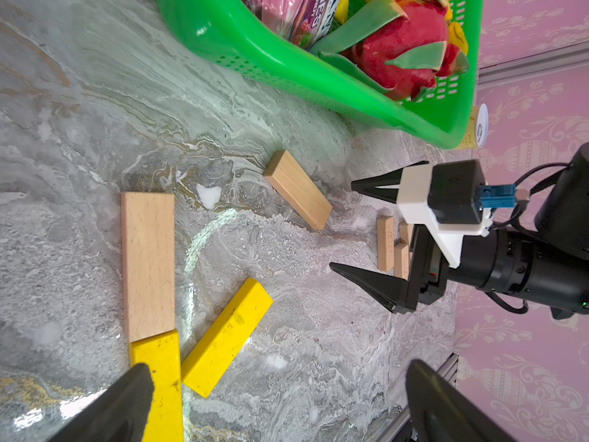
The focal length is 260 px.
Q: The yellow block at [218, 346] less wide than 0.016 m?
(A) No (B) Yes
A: (A)
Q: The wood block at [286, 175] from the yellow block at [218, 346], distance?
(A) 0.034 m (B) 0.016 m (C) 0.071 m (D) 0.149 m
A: (D)
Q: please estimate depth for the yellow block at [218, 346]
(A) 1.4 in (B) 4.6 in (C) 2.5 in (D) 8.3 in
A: (D)
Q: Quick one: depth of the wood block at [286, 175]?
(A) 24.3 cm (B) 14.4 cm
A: (A)
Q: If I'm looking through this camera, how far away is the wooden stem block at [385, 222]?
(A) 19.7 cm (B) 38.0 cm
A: (B)
